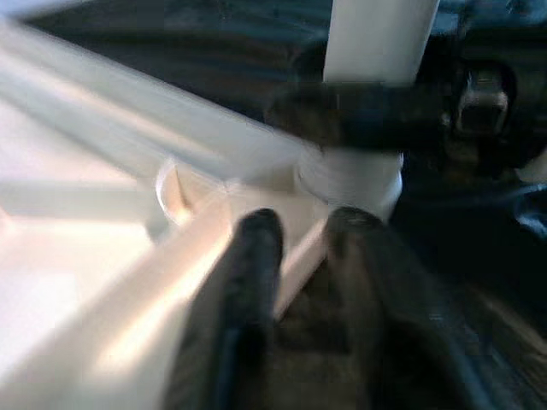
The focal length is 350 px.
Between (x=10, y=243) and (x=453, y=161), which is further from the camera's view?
(x=10, y=243)

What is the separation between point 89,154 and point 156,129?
4.3 centimetres

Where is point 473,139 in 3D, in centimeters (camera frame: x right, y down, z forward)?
(6.3, -2.1, 11.1)

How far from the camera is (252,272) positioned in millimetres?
68

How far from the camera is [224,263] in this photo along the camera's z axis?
73 millimetres

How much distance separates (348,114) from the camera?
10.8 centimetres

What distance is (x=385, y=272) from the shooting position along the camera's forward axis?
66 millimetres

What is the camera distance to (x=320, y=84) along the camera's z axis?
115 mm

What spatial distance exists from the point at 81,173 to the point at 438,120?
186mm

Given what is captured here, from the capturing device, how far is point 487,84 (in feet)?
0.336

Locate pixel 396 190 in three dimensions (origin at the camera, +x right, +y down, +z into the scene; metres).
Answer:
(0.052, -0.007, 0.153)

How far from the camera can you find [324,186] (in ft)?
0.469

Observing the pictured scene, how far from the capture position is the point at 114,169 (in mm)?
201

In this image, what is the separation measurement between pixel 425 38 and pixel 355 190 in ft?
0.191

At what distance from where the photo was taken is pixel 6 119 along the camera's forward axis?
0.779 feet

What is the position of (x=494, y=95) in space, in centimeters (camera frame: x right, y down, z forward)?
(6.4, -3.2, 10.2)

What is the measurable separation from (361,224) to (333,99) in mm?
45

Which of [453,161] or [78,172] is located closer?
[453,161]

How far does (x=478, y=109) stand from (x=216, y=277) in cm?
9.1
